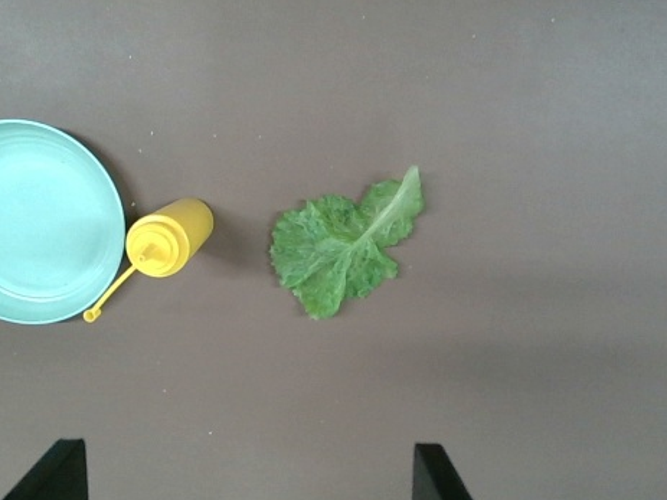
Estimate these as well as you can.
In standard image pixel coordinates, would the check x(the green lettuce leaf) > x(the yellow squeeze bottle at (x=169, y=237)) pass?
Yes
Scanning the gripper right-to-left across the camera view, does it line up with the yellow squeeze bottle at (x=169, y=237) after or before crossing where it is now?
After
